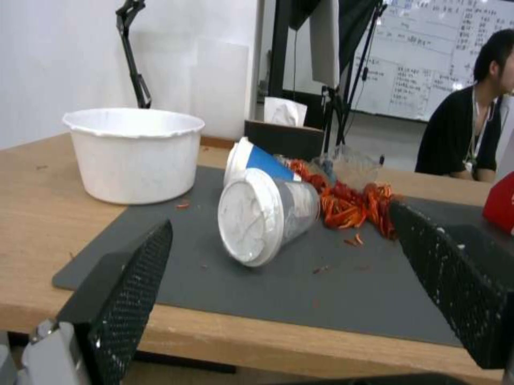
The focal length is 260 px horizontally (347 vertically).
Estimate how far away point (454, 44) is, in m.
2.373
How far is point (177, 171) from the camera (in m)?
0.437
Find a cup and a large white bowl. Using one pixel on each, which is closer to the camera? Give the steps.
Cup: at (265, 212), depth ≈ 28.1 cm
Large white bowl: at (136, 154), depth ≈ 38.3 cm
Compare the depths: 28.1 < 38.3
Answer: cup
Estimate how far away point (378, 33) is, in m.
2.366
